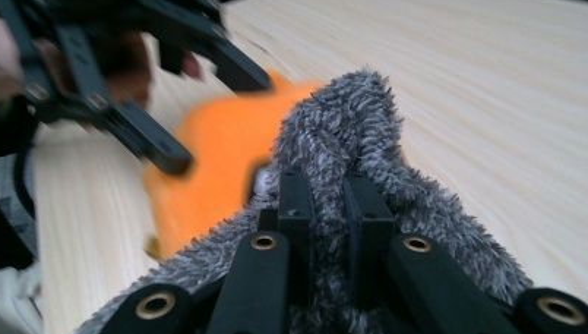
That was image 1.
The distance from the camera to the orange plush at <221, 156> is 0.129 metres.
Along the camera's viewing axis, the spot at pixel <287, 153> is 0.104 metres out.
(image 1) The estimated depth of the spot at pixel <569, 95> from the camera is 0.267 metres.
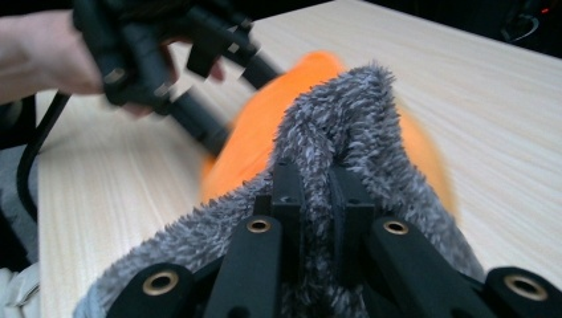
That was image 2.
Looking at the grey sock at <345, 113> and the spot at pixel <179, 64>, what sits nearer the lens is the grey sock at <345, 113>.
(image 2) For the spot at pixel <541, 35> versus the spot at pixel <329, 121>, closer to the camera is the spot at pixel <329, 121>.
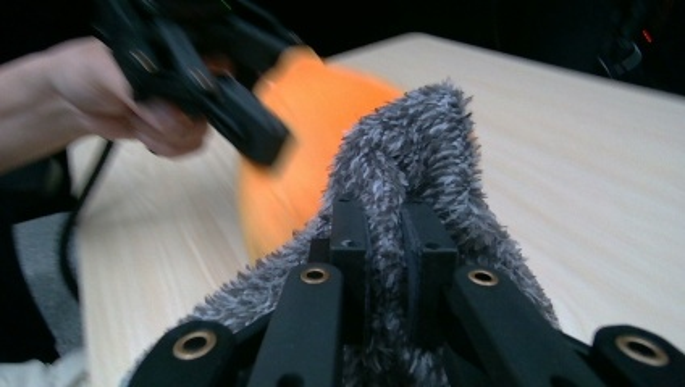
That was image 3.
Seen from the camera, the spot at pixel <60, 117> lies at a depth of 0.230 metres.
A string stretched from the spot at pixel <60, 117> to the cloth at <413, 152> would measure 0.247 metres.
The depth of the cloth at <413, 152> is 0.099 metres.
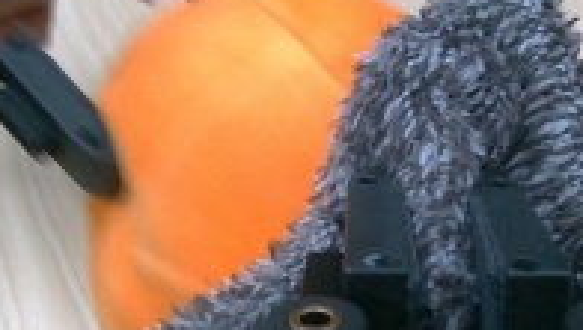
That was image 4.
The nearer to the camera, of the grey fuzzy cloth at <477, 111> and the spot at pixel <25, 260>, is the grey fuzzy cloth at <477, 111>.
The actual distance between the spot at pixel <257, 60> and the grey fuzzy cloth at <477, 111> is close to 0.067 metres.
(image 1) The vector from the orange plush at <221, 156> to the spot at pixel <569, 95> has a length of 0.299 metres.
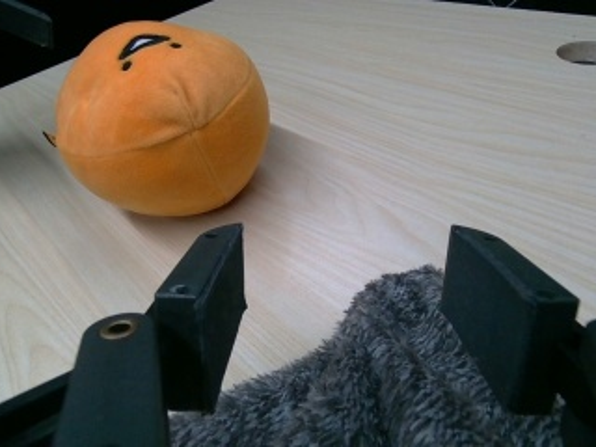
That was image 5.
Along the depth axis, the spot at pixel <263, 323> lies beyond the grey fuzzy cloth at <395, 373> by 0.083 metres.
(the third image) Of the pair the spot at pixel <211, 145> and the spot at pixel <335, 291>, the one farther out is the spot at pixel <211, 145>.
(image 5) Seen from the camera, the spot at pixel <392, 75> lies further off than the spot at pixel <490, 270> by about 0.287 metres.
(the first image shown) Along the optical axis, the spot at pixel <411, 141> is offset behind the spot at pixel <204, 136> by 0.113 metres.
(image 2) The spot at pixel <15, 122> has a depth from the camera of 0.318 metres.
